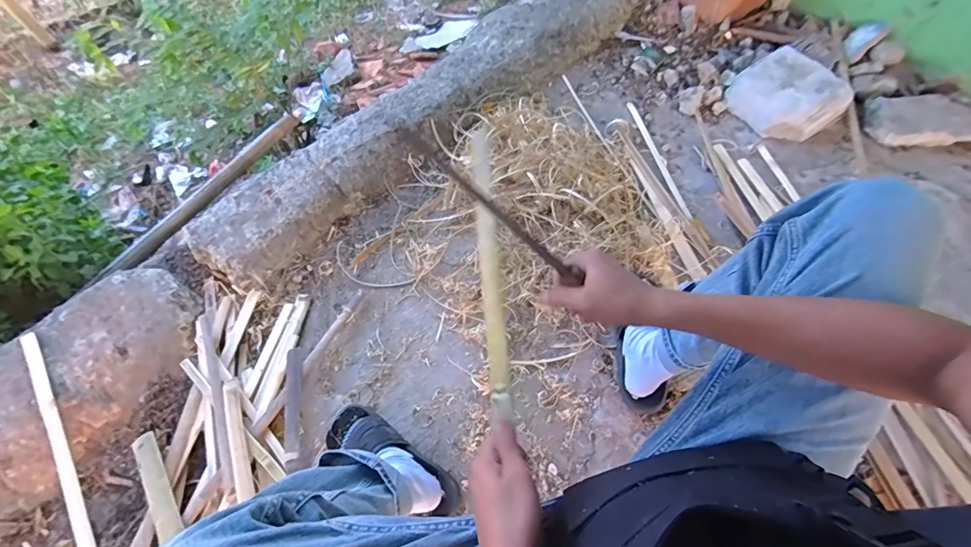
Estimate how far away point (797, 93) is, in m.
1.08
